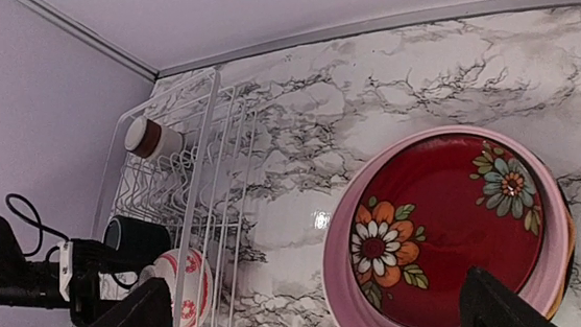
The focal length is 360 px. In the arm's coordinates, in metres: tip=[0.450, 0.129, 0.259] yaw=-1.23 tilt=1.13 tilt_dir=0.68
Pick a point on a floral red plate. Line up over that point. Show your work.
Floral red plate: at (454, 206)
Going straight down, the gripper lands at: (476, 297)
Gap right in the picture ~ 0.004 m
Gap up in the picture ~ 0.074 m
Picture right, in the arm's axes = (cos(yaw), sin(yaw)) = (cos(-1.23), sin(-1.23)) = (0.334, -0.942)
Picture up, in the arm's axes = (-sin(yaw), cos(yaw)) = (0.942, 0.334)
Move = gap right * picture right + gap up * picture up = 0.004 * (0.334, -0.942) + 0.074 * (0.942, 0.334) = (0.071, 0.021) m
Goal = tip + move = (0.450, 0.129) + (0.071, 0.021) = (0.521, 0.150) m
Length of the move = sqrt(0.071**2 + 0.021**2) = 0.074 m
Already lined up (within 0.02 m)? 0.074 >= 0.02, so no
